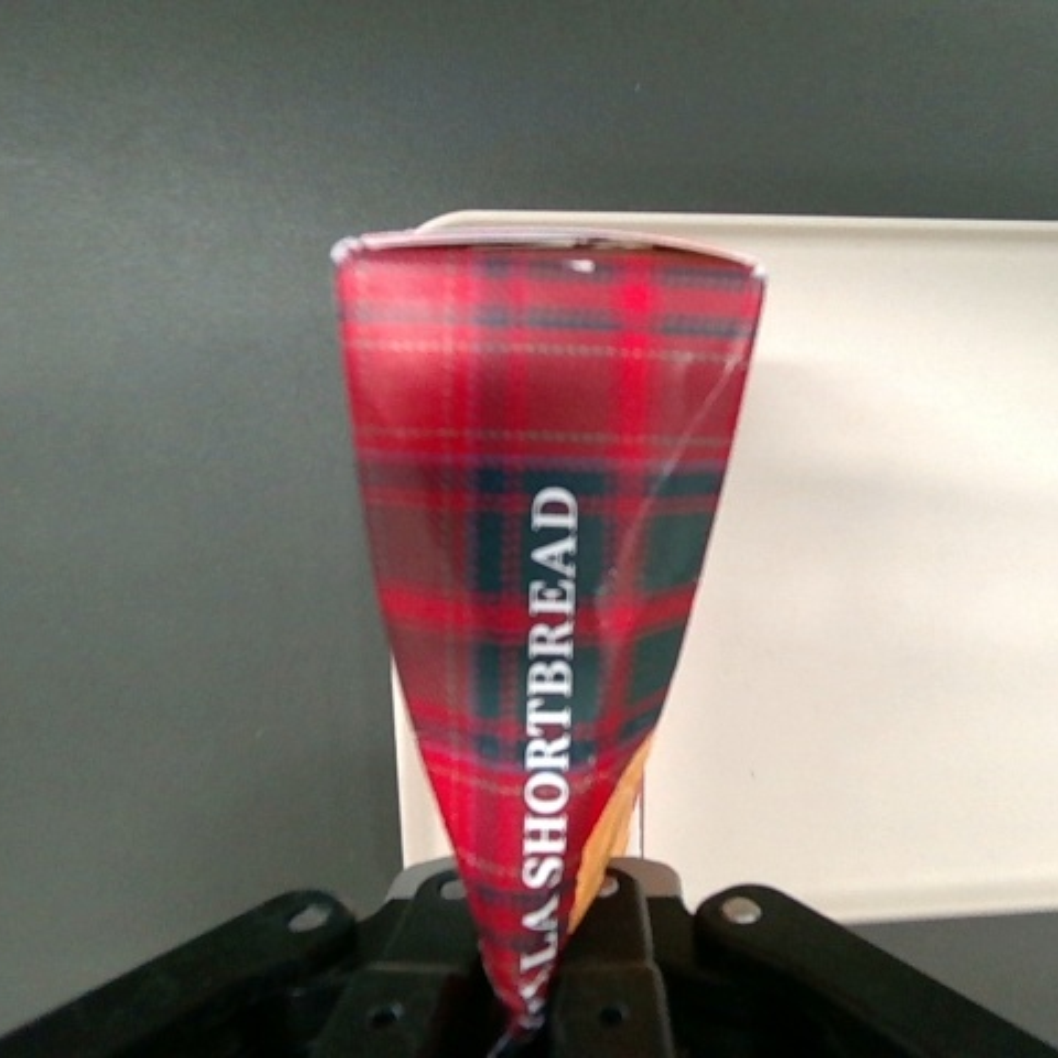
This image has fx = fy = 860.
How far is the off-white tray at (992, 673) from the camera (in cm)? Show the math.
Physical size ≈ 27.1 cm
Edge pixels: (867, 221), (867, 918)
Size in the image = 918 - 221 = 697 px
Depth = focal length * physical size / size in the image = 860 * 27.1 / 697 = 33.4 cm
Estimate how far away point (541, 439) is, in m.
0.08
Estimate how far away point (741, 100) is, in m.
0.28
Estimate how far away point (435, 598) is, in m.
0.08
